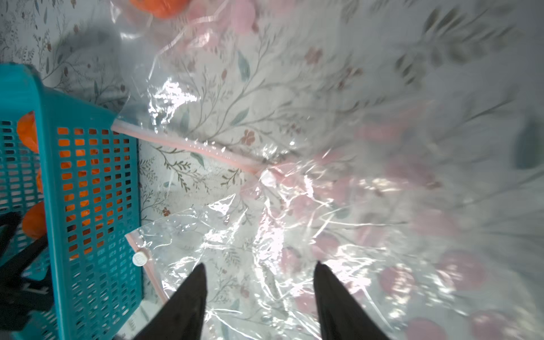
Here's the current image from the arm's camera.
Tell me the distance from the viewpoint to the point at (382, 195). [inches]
6.0 in
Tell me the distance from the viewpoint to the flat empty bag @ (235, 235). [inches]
8.7 in
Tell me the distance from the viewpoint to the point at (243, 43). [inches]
7.6 in
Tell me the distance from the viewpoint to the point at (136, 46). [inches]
10.3 in
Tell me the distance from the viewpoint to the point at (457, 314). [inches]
5.5 in
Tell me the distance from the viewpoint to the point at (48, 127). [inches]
6.8 in
